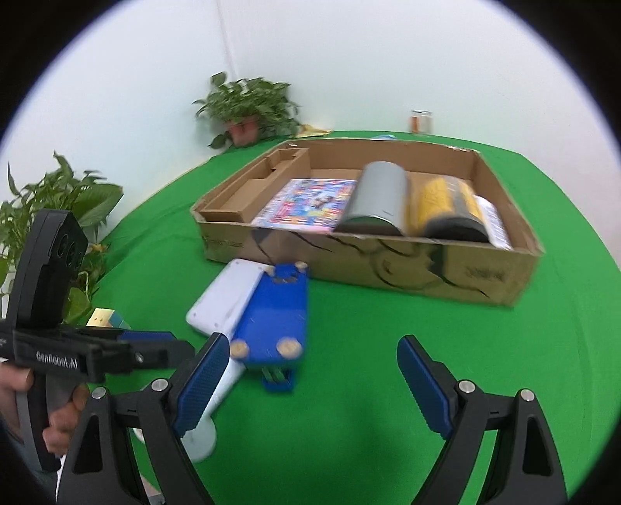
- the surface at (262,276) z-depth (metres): 0.249
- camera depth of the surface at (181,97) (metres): 0.683
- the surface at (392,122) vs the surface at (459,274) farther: surface at (392,122)
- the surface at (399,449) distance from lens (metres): 0.131
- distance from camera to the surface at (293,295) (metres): 0.212
